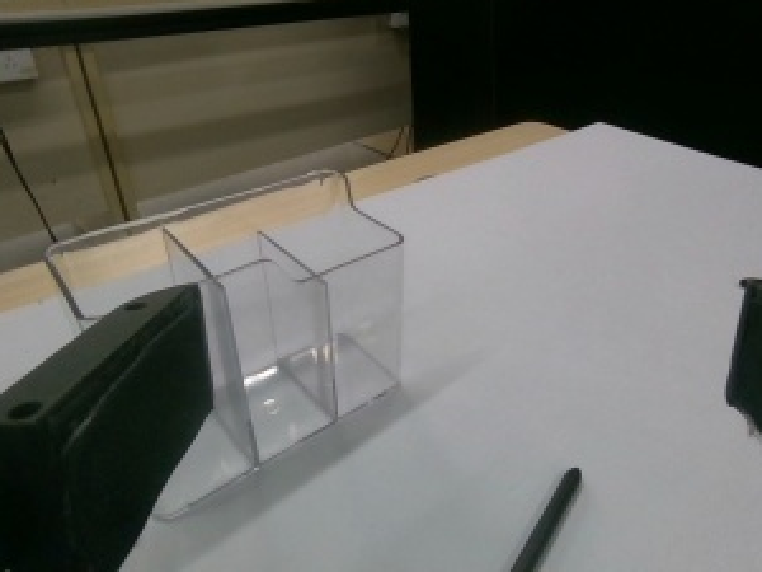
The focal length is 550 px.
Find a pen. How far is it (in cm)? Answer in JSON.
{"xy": [534, 547], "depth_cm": 20.7}
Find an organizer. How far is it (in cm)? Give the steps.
Position in the image: (311, 349)
Edges: (204, 205), (305, 438)
Apparent size = √((305 - 204)² + (438 - 205)²) = 254 px
True size ≈ 11.2 cm
Depth = focal length · true size / apparent size = 550 · 11.2 / 254 = 24.3 cm
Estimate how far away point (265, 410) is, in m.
0.227
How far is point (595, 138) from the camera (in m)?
0.618
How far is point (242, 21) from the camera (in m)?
1.036
